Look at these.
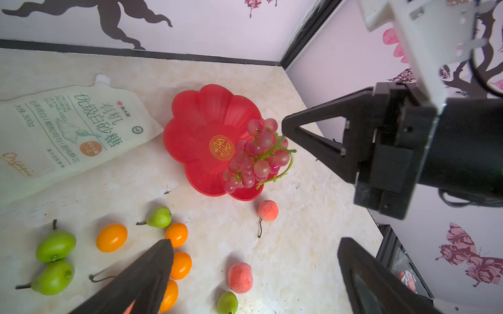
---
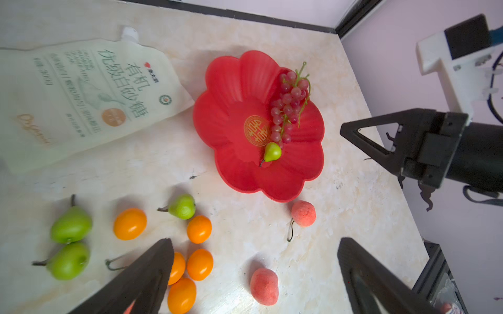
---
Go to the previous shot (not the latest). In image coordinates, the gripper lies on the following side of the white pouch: right.
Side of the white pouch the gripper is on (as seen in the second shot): right
